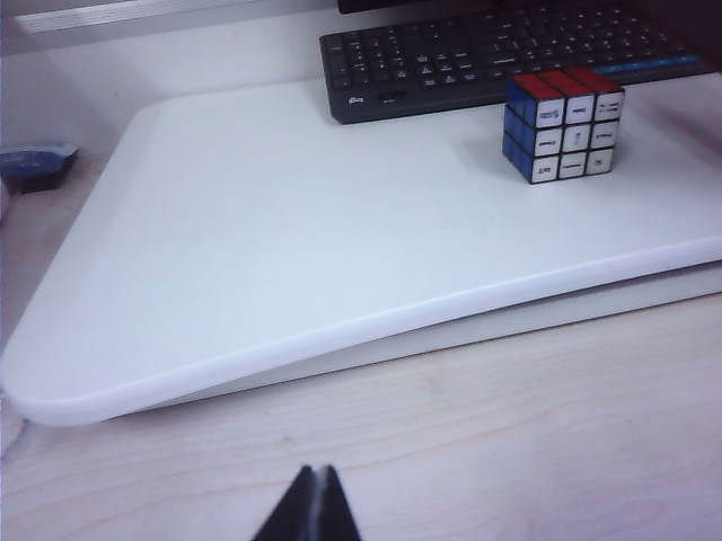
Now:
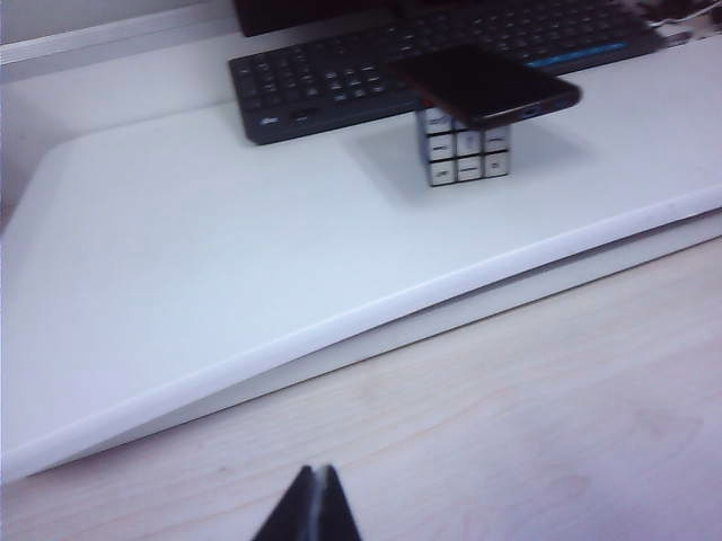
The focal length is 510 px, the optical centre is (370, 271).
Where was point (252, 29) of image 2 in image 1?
[348, 6]
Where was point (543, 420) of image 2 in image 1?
[620, 439]
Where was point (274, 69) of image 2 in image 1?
[365, 48]
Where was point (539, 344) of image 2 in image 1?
[622, 359]
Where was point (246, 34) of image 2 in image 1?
[341, 11]
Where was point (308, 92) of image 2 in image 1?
[398, 75]
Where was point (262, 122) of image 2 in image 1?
[348, 101]
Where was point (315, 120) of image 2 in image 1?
[402, 103]
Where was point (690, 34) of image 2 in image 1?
out of view
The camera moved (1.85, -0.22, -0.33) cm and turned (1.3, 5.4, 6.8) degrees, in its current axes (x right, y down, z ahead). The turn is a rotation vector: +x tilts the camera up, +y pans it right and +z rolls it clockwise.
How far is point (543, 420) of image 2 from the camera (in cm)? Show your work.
Same point in image 1: (620, 439)
Lens distortion: small
Corrected for the turn = (620, 439) rotated by (-1.3, -5.4, -6.8) degrees = (582, 418)
Shift in x = 582 - 543 = 39 px
Pixels from centre = 582 - 370 = 212 px
Depth = (focal length * move right - pixels from centre * move ahead) / shift = (510 * 1.85 - 212 * (-0.33)) / 39 = (943.5 - (-69.96)) / 39 = 1013.46 / 39 = 26.0 cm
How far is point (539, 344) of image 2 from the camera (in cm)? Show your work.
Same point in image 1: (622, 359)
Lens distortion: small
Corrected for the turn = (622, 359) rotated by (-1.3, -5.4, -6.8) degrees = (574, 340)
Shift in x = 574 - 539 = 35 px
Pixels from centre = 574 - 370 = 204 px
Depth = (focal length * move right - pixels from centre * move ahead) / shift = (510 * 1.85 - 204 * (-0.33)) / 35 = (943.5 - (-67.32)) / 35 = 1010.82 / 35 = 28.9 cm
